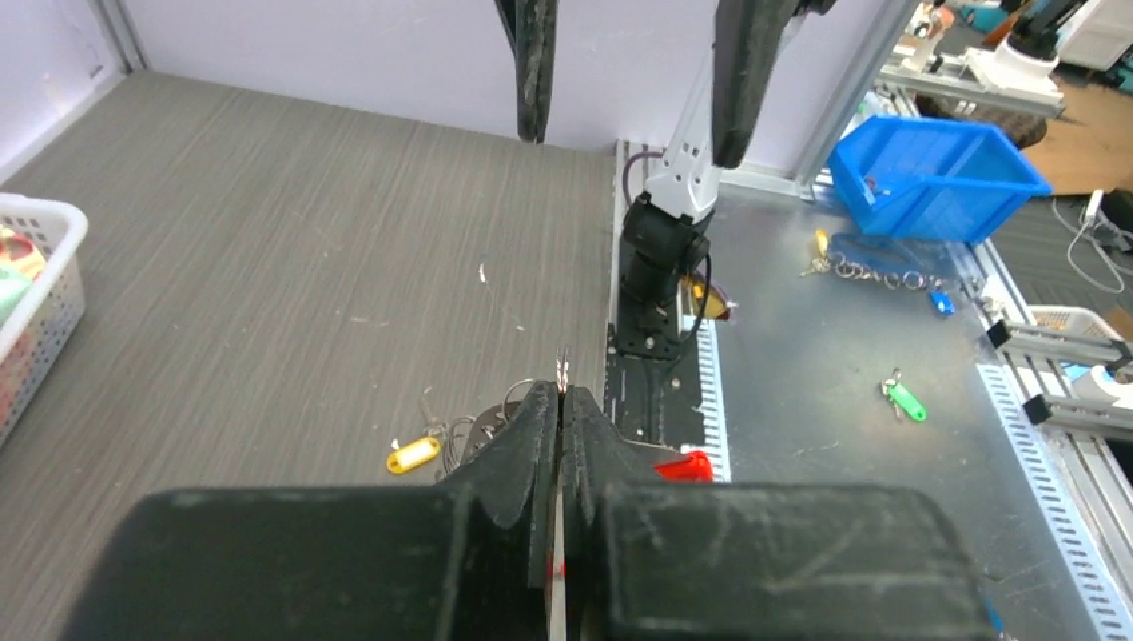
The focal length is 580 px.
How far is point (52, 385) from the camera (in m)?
0.51
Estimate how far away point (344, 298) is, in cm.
62.5
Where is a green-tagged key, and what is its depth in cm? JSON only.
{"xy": [902, 397], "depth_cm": 65.4}
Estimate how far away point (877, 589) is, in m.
0.03
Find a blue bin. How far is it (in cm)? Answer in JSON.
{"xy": [902, 196], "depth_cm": 78.0}
